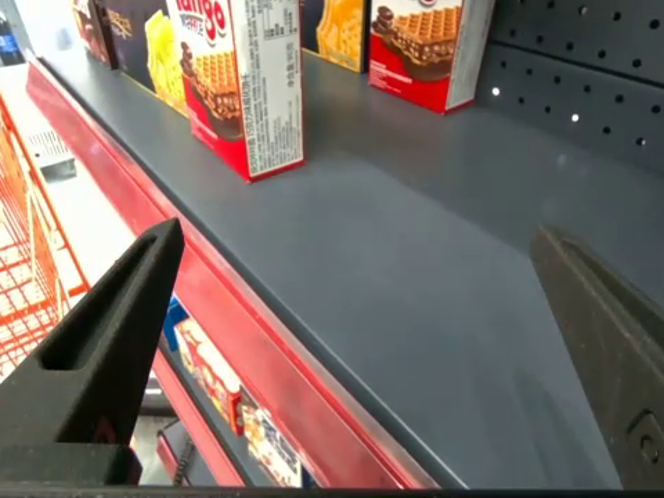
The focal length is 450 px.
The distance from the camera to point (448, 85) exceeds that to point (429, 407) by 0.169m.
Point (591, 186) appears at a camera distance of 0.263m.
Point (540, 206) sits 0.246m from the camera.
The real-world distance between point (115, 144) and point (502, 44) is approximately 0.277m.
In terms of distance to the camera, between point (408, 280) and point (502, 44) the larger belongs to point (502, 44).
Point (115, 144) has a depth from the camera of 0.298m.
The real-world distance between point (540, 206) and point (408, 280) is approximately 0.101m.
